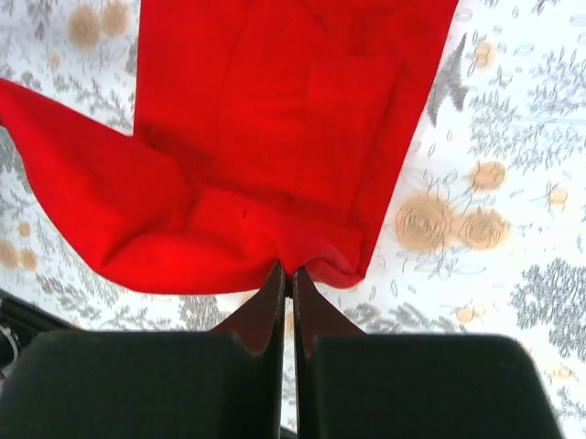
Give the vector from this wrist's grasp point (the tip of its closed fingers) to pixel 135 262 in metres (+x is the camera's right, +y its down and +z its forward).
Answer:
(-0.070, -0.001, 0.013)

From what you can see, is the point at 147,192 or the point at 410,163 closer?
the point at 147,192

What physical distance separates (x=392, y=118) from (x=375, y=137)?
0.017 metres

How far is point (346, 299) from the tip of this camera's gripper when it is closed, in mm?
170

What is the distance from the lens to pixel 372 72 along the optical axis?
0.821ft

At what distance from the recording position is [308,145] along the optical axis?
0.923 feet

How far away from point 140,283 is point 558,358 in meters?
0.287

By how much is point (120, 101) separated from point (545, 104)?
0.356m

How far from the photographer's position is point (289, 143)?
0.942 feet

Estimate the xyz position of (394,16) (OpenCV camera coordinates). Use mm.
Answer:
(69, -142, 244)

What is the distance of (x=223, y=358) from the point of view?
0.114 feet

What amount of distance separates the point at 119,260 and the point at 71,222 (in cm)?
2.8

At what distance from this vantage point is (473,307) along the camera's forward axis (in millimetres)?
271

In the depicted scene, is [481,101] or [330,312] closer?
[330,312]

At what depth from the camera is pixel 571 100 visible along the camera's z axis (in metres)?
0.226

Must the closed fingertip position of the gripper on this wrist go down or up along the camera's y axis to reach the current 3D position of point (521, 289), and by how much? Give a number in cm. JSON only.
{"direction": "down", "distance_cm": 2.9}

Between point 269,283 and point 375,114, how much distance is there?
18.3 centimetres

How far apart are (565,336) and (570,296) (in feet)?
0.098

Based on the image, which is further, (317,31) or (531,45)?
(317,31)

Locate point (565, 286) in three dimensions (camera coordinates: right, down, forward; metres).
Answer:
(0.189, 0.044, 0.247)

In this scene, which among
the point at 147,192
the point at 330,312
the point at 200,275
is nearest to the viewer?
the point at 330,312

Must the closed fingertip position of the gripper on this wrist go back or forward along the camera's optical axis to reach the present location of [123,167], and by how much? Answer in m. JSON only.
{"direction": "forward", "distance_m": 0.036}

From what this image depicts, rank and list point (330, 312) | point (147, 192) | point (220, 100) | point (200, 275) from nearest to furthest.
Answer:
point (330, 312), point (200, 275), point (147, 192), point (220, 100)

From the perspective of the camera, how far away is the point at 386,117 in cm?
25.8

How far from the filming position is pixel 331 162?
27.6 centimetres

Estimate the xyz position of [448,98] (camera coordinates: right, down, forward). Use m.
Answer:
(0.108, -0.088, 0.250)

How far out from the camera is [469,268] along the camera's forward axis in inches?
10.51
